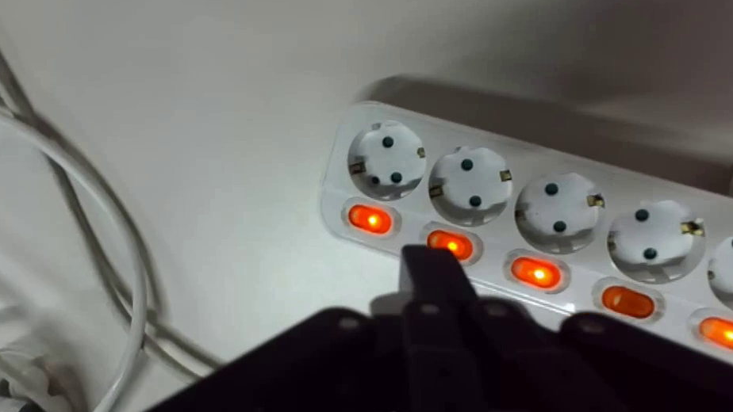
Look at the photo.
the surface at (347,41) depth value - 13 inches
the surface at (259,203) range from camera - 14 inches
3D dist the surface at (347,41) to the surface at (731,377) - 10 inches
z offset the surface at (658,47) from the surface at (731,377) - 8 inches
straight-line distance the surface at (113,111) to the surface at (28,37) - 3 inches
